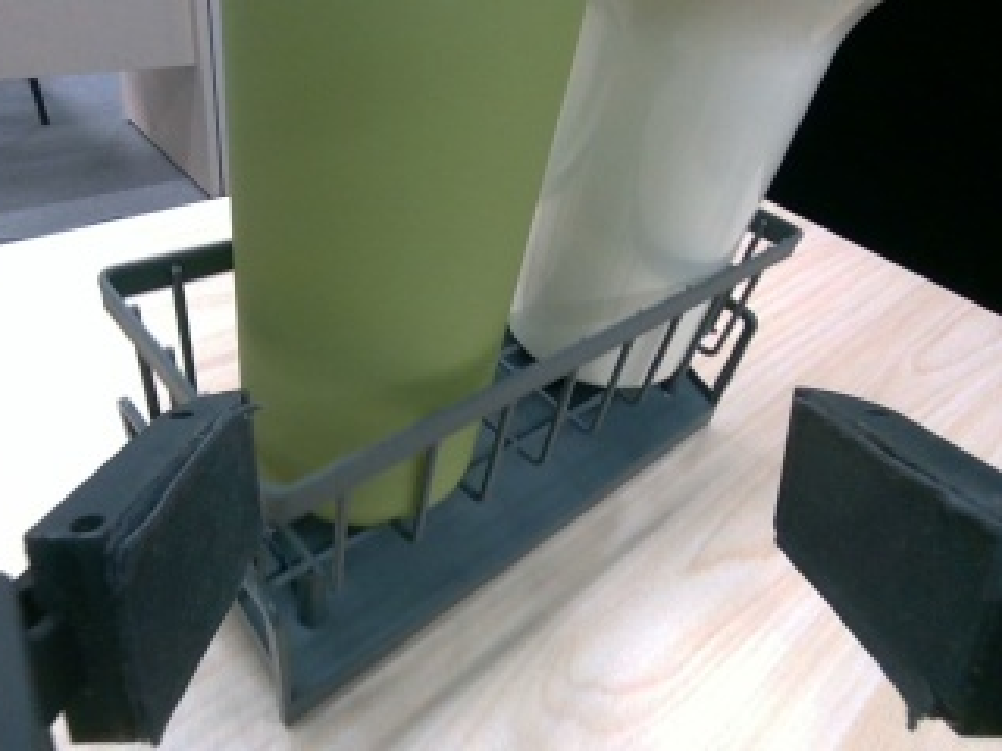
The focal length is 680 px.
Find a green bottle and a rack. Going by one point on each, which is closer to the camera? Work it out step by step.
Green bottle: pixel (396, 95), depth ~ 11.2 cm
Rack: pixel (486, 524), depth ~ 24.1 cm
Depths: 11.2 < 24.1
Closer: green bottle
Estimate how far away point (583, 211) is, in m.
0.22
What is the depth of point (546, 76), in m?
0.12
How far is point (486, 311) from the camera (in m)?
0.15
